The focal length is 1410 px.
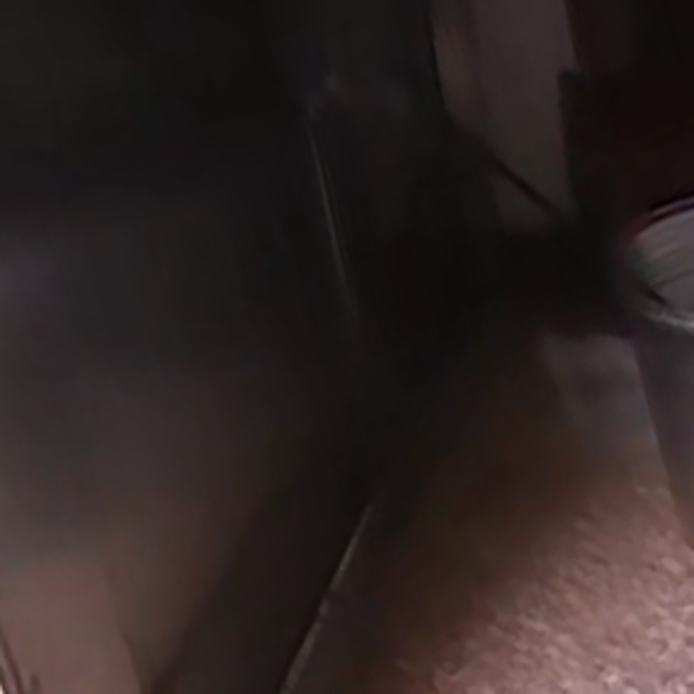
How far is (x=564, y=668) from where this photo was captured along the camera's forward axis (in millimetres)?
1247

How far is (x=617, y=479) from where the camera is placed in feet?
4.91

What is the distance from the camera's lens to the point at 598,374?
5.059 feet

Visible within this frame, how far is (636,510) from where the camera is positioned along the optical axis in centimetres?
144.4

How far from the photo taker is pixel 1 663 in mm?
852

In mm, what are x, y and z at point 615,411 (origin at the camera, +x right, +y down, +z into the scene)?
(289, 69, 1507)

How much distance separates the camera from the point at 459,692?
122.8cm

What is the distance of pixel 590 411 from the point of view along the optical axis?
1525 mm

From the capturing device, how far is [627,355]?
59.35 inches

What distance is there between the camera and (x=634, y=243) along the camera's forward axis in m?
1.35
